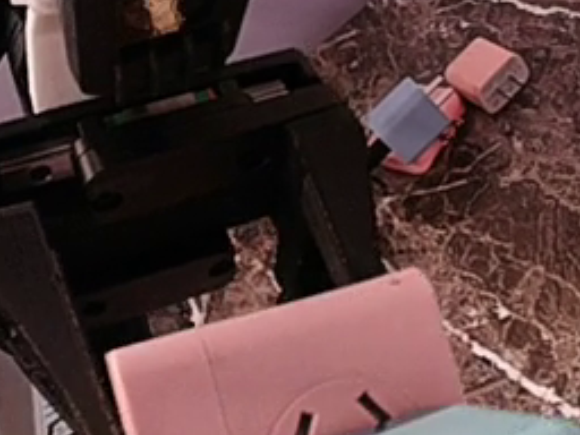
Report the depth value at the spot at (41, 100).
A. 44 millimeters
B. 92 millimeters
C. 21 millimeters
D. 192 millimeters
D
The spot at (472, 103): more than 300 millimeters from the lens or not?
A. No
B. Yes
B
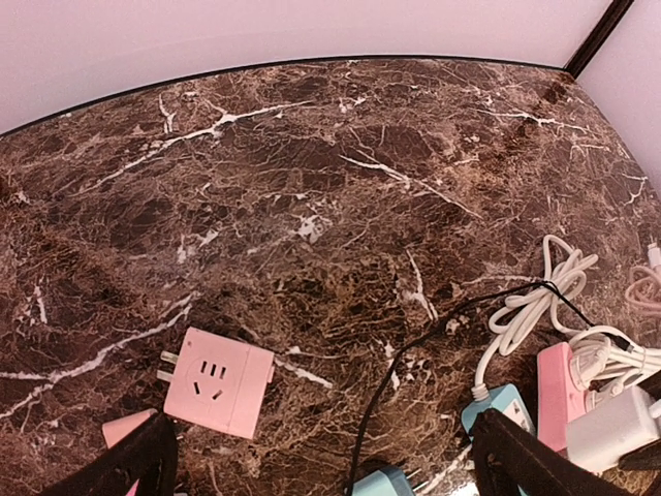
Report the depth value at the spot at (339, 102).
A. 217 millimeters
B. 405 millimeters
C. 1416 millimeters
D. 758 millimeters
B
The spot at (219, 314): more than 540 millimeters from the lens or not?
A. No
B. Yes
A
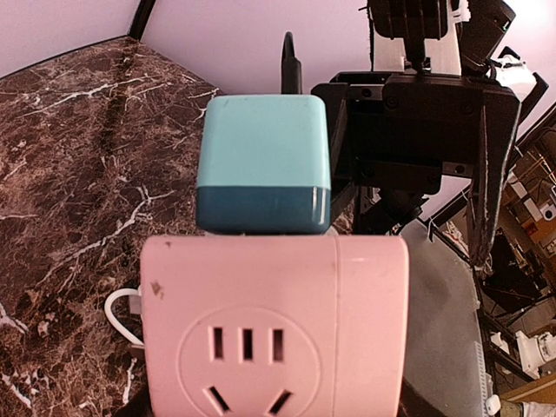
Report the depth value at the spot at (347, 161).
A. 106 millimeters
B. 164 millimeters
B
The spot at (303, 281): more than 100 millimeters from the lens or not?
A. No
B. Yes
A
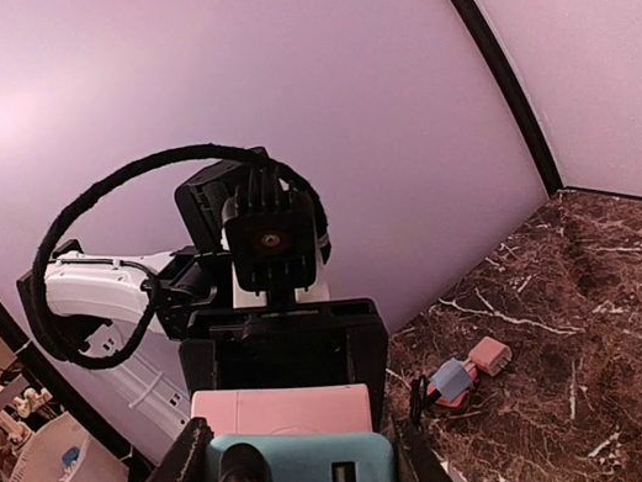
Report the depth value at the spot at (56, 105).
A. 292 millimeters
B. 551 millimeters
B
The spot at (152, 396): more than 940 millimeters from the lens or not?
A. No
B. Yes
A
